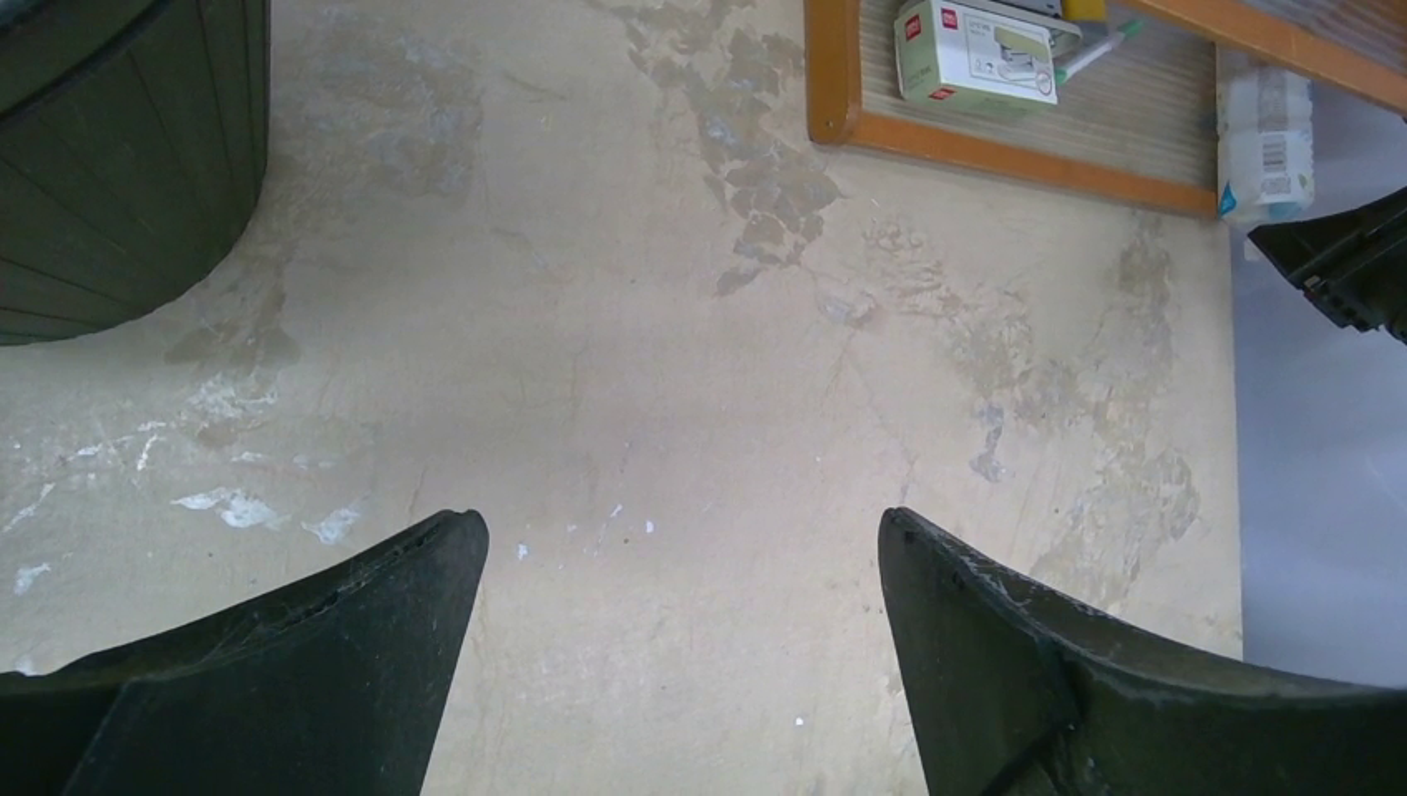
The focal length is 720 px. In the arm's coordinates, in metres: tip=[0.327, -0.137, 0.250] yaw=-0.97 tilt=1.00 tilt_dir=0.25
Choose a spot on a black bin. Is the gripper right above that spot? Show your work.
Black bin: pixel (80, 161)
Spot straight below the gripper: (471, 480)
Gap right in the image ~ -0.106 m
Gap up in the image ~ 0.065 m
Image right, in the arm's axes = (cos(yaw), sin(yaw)) = (cos(-0.97), sin(-0.97)) = (0.565, -0.825)
Image up, in the arm's axes = (-sin(yaw), cos(yaw)) = (0.825, 0.565)
Move = gap right * image right + gap up * image up = -0.106 * (0.565, -0.825) + 0.065 * (0.825, 0.565) = (-0.006, 0.124) m
Goal = tip + move = (0.327, -0.137) + (-0.006, 0.124) = (0.321, -0.013) m
Length of the move = sqrt((-0.006)**2 + 0.124**2) = 0.124 m
Lined up (within 0.02 m)? 0.124 >= 0.02, so no
